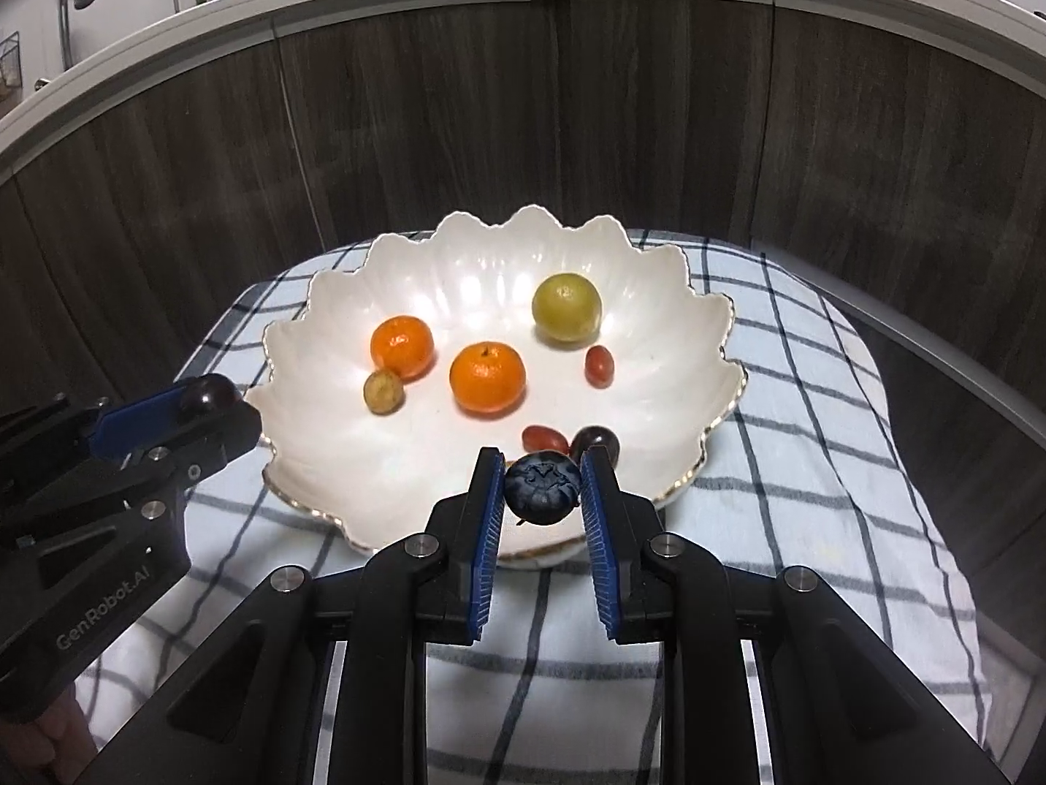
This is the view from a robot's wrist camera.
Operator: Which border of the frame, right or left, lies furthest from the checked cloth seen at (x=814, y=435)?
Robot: left
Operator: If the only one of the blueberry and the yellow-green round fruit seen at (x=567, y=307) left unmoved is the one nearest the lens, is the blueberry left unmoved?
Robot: yes
